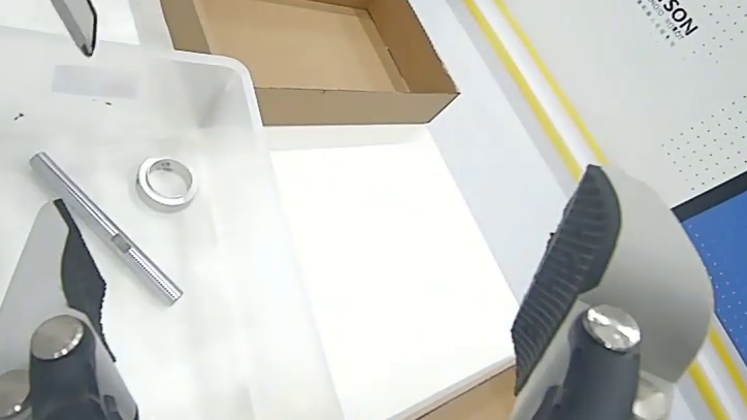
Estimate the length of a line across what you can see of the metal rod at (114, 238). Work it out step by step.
Physical size ≈ 14.6 cm
Edges: (33, 156), (176, 300)
Size in pixels = √((176 - 33)² + (300 - 156)²) = 203 px
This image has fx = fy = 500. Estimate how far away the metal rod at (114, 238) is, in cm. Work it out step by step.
Distance = focal length × physical size / size in pixels = 500 × 14.6 / 203 = 36.0 cm
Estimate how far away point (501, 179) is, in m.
1.67
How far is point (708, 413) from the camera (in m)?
1.52
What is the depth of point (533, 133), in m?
1.93
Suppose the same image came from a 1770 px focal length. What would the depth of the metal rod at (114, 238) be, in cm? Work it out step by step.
Distance = focal length × physical size / size in pixels = 1770 × 14.6 / 203 = 127.3 cm
